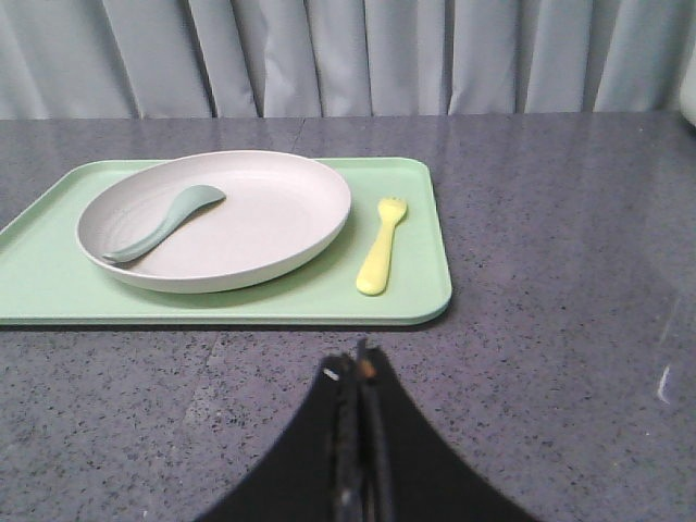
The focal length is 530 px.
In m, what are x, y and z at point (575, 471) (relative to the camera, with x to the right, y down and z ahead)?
(0.114, 0.110, 0.266)

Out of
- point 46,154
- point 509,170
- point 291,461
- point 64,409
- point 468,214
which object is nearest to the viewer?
point 291,461

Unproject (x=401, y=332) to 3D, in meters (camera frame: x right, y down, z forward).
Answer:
(0.038, 0.056, 0.357)

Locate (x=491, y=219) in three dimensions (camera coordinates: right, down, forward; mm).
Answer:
(131, -26, 481)

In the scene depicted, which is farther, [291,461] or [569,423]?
[569,423]

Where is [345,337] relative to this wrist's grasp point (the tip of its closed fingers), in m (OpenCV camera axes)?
(-0.002, 0.027, 0.239)

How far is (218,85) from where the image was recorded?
2.388ft

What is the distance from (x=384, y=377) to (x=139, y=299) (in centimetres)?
33.7

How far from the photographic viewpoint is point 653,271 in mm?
404

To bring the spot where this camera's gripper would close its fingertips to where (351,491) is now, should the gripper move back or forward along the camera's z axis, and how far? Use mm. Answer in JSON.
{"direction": "back", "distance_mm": 36}

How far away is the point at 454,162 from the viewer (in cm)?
59.3

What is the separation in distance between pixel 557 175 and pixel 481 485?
53.5 cm

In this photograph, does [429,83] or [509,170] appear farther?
[429,83]

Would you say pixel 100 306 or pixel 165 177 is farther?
pixel 165 177

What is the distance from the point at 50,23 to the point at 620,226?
2.342 feet

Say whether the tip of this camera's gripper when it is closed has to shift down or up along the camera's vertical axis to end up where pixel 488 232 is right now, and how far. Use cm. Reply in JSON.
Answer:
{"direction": "up", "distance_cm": 4.6}

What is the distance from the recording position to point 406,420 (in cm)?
8.5

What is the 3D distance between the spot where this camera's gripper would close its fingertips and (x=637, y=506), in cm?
20.8

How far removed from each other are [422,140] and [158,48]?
365 mm

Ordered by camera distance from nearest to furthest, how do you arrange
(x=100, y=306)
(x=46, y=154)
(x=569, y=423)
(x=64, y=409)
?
1. (x=569, y=423)
2. (x=64, y=409)
3. (x=100, y=306)
4. (x=46, y=154)

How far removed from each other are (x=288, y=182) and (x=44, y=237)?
225 millimetres

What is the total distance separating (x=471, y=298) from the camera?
384 millimetres

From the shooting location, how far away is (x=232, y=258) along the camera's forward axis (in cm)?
43.9

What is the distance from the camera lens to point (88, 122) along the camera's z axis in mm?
752

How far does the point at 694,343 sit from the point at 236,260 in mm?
326

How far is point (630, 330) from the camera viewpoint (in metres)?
0.350

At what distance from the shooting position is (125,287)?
40.9 cm
